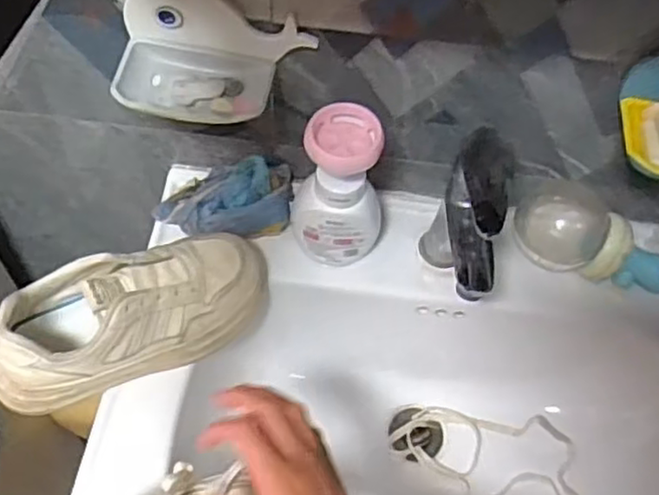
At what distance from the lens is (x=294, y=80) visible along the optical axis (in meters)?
0.614

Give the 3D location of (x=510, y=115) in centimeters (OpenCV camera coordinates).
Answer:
(16.3, -11.9, 62.0)

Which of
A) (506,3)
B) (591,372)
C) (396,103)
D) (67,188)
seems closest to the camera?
(506,3)

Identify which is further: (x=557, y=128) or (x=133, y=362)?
(x=557, y=128)

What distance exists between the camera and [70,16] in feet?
1.888

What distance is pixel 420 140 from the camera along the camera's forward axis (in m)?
0.677

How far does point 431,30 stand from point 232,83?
0.171 m

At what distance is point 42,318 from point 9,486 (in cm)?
48.3

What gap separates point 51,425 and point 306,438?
0.687m

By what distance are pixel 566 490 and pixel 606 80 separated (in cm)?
39.7

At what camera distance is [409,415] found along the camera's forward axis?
0.739 metres

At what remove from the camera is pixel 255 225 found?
2.145 feet

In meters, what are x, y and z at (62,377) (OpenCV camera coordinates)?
(-0.213, 0.103, 0.541)

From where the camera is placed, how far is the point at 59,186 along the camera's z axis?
30.03 inches

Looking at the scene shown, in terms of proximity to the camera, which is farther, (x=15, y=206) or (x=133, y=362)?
(x=15, y=206)

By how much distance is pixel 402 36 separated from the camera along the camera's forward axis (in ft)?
1.850

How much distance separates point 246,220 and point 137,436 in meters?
0.216

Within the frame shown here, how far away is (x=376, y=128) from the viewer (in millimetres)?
566

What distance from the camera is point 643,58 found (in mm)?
556

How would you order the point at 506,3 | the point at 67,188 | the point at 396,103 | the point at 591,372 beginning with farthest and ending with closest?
the point at 67,188 → the point at 591,372 → the point at 396,103 → the point at 506,3

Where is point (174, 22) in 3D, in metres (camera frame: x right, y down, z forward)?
(-0.127, -0.185, 0.559)

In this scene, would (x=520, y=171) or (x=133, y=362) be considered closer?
(x=133, y=362)

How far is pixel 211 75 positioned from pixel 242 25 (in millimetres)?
53
